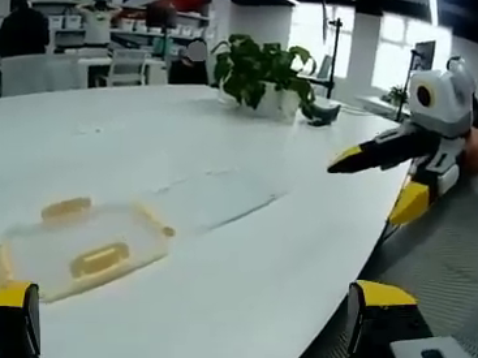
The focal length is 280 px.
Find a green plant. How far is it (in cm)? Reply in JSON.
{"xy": [252, 64], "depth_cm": 85.9}
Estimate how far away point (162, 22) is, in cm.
393.9
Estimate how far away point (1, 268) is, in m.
0.20
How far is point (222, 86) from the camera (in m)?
0.99
